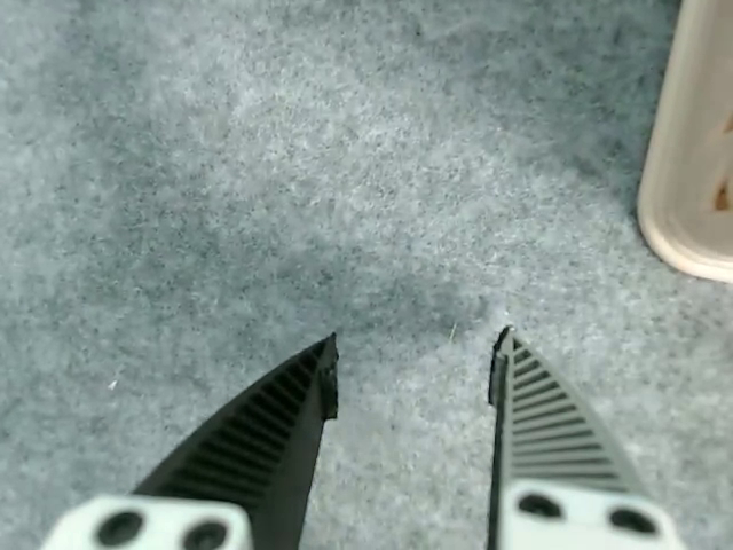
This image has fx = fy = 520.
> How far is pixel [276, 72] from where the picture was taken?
About 5.7 inches from the camera.
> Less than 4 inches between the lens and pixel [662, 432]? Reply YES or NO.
NO
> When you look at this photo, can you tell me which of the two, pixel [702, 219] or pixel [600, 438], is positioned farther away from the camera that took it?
Pixel [702, 219].
